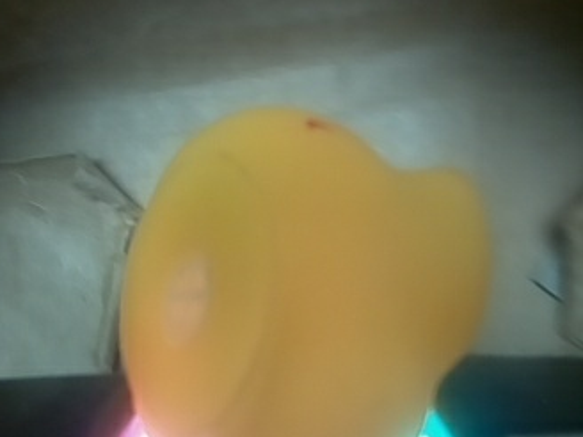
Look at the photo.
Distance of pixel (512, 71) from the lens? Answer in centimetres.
14.2
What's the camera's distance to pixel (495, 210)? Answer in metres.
0.143
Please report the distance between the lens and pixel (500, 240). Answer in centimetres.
14.3
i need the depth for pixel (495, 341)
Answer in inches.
5.7
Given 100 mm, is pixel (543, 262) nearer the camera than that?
No
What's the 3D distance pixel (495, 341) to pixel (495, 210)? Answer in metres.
0.032
